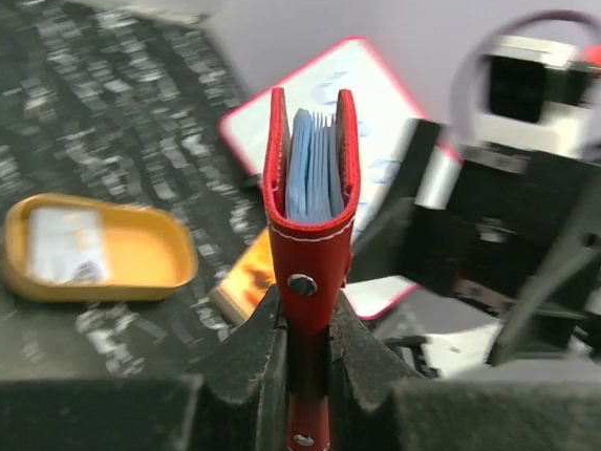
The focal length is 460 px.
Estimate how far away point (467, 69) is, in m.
0.75
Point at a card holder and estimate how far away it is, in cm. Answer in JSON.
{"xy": [309, 248], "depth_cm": 9.5}
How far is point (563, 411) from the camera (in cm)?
3.2
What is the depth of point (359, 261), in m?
0.24
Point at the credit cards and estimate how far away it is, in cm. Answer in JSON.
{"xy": [69, 245], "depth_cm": 45.3}
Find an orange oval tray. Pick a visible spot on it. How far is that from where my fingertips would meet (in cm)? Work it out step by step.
Where the fingertips would meet: pixel (308, 294), depth ≈ 14.9 cm
Orange oval tray: pixel (157, 259), depth ≈ 55.5 cm
Ahead = object depth - fingertip depth = 55.5 - 14.9 = 40.6 cm
Right of the fingertips ≈ -19.2 cm
Down from the fingertips ≈ 0.6 cm
Distance = sqrt(ahead^2 + right^2 + down^2) = sqrt(40.6^2 + (-19.2)^2 + 0.6^2) = 44.9 cm
